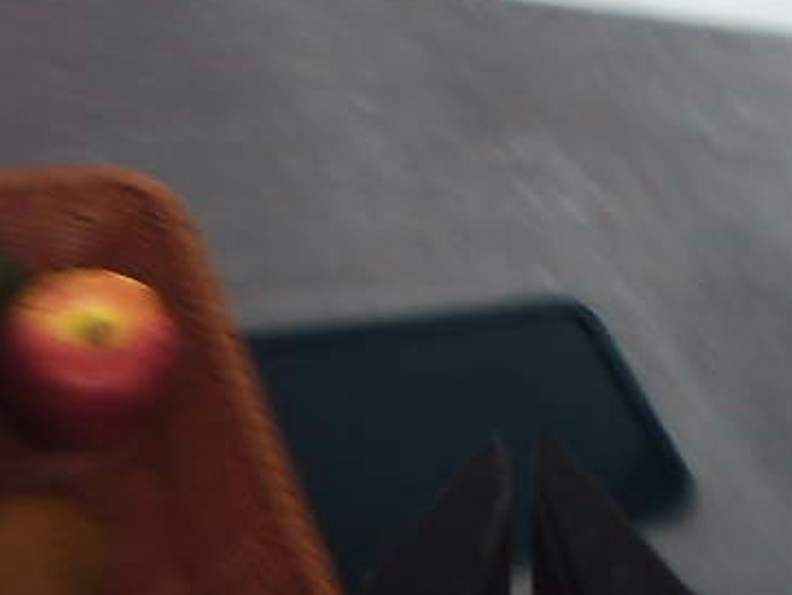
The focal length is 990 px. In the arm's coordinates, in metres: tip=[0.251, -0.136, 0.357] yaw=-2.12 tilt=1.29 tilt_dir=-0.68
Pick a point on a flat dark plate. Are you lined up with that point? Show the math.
Flat dark plate: pixel (438, 416)
Where the gripper would land if lowered vertically: below the image
Offset right in the image: about 0.087 m
Offset up in the image: about 0.298 m
Image right, in the arm's axes = (cos(yaw), sin(yaw)) = (cos(-2.12), sin(-2.12)) = (-0.522, -0.853)
Image up, in the arm's axes = (-sin(yaw), cos(yaw)) = (0.853, -0.522)
Move = offset right * image right + offset up * image up = 0.087 * (-0.522, -0.853) + 0.298 * (0.853, -0.522) = (0.209, -0.230) m
New position = tip + move = (0.251, -0.136) + (0.209, -0.230) = (0.460, -0.366) m
Distance to move = sqrt(0.209^2 + (-0.230)^2) = 0.311 m
Lined up (within 0.02 m)? 0.311 >= 0.02, so no
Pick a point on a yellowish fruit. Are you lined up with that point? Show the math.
Yellowish fruit: pixel (14, 582)
Where the gripper would land if lowered vertically: below the image
Offset right in the image: about -0.079 m
Offset up in the image: about 0.124 m
Image right, in the arm's axes = (cos(yaw), sin(yaw)) = (cos(-2.12), sin(-2.12)) = (-0.522, -0.853)
Image up, in the arm's axes = (-sin(yaw), cos(yaw)) = (0.853, -0.522)
Move = offset right * image right + offset up * image up = -0.079 * (-0.522, -0.853) + 0.124 * (0.853, -0.522) = (0.147, 0.003) m
New position = tip + move = (0.251, -0.136) + (0.147, 0.003) = (0.398, -0.133) m
Distance to move = sqrt(0.147^2 + 0.003^2) = 0.147 m
Lined up (within 0.02 m)? 0.147 >= 0.02, so no
